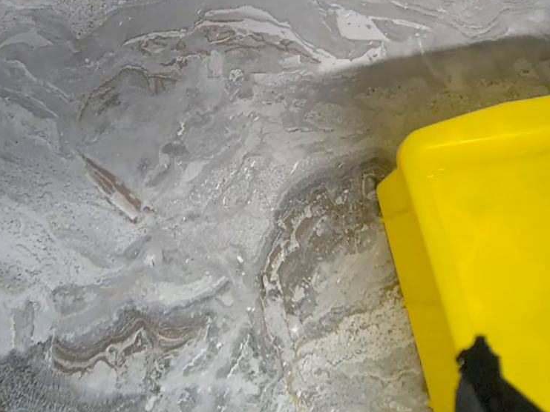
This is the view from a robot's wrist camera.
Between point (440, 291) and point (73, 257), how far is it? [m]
Around 0.196 m.

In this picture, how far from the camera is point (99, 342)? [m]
I'd say 0.282 m.

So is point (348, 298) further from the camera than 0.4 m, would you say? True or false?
false

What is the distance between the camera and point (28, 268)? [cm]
28.4 cm or so.

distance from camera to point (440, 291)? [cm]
22.8 cm.

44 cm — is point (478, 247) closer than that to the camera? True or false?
true

